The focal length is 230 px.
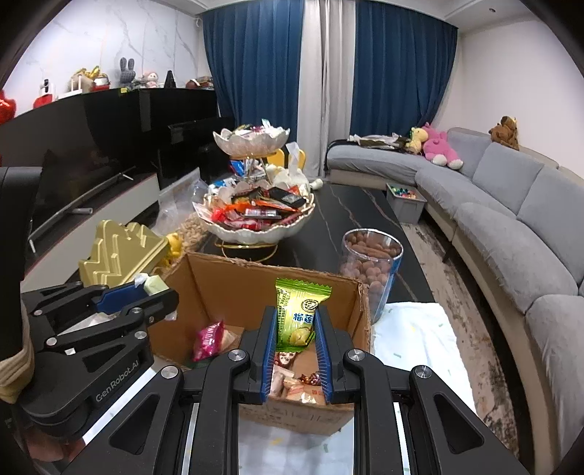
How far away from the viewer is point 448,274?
42.41 inches

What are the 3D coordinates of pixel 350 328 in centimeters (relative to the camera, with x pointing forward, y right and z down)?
(26.6, 6.9, 9.7)

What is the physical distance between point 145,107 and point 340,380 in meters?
1.998

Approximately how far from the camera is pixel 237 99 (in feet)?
6.856

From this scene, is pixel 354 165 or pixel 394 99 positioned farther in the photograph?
pixel 394 99

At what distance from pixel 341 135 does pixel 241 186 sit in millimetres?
2106

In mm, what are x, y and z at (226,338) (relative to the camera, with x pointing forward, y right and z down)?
(312, -104, 132)

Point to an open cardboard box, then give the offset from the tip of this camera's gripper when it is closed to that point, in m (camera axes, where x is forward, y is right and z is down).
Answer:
[233, 281], offset (0.155, -0.081, 0.003)

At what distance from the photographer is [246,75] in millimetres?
1903

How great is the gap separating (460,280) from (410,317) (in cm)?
98.9

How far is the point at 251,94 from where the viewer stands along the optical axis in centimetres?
202.9

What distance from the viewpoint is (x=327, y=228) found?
65.1 centimetres

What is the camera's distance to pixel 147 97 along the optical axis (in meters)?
1.152

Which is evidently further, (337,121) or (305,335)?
(337,121)

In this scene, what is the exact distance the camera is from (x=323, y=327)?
0.323 ft

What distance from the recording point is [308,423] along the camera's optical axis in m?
0.164

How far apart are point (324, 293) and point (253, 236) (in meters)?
0.322

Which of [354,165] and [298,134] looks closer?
[354,165]
